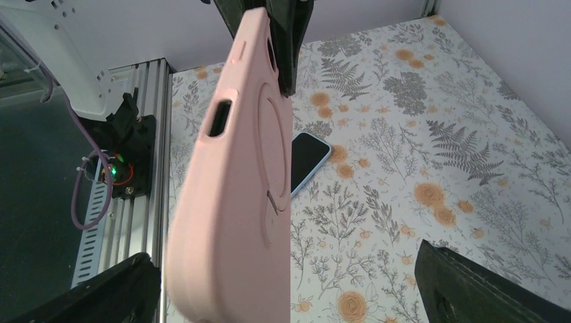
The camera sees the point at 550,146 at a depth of 19.7 in.
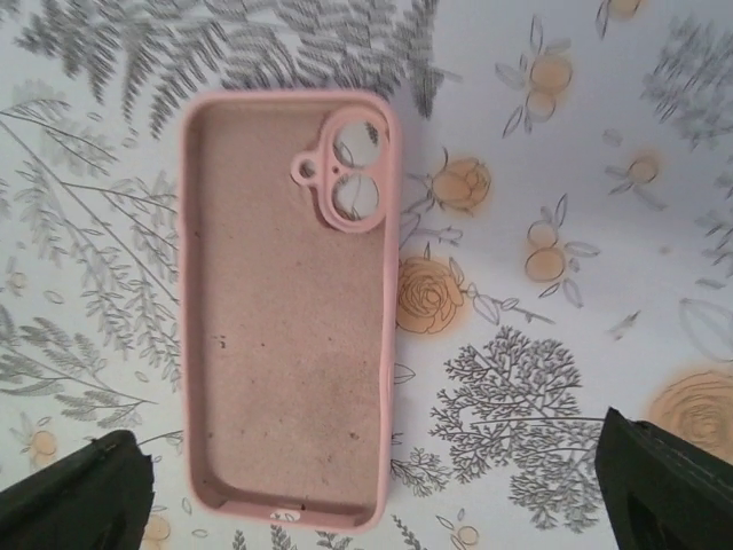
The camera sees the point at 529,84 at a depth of 6.2 in.
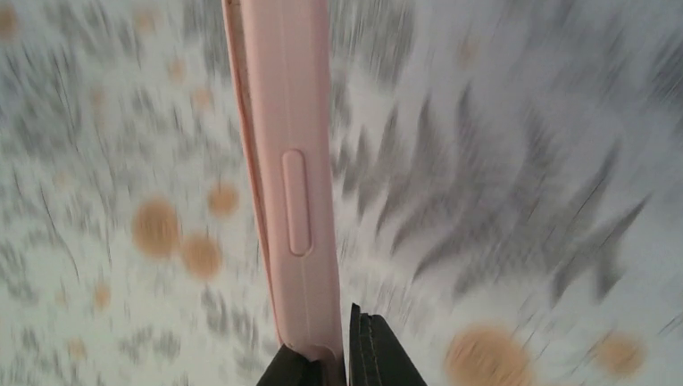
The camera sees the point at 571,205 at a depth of 7.2 in.
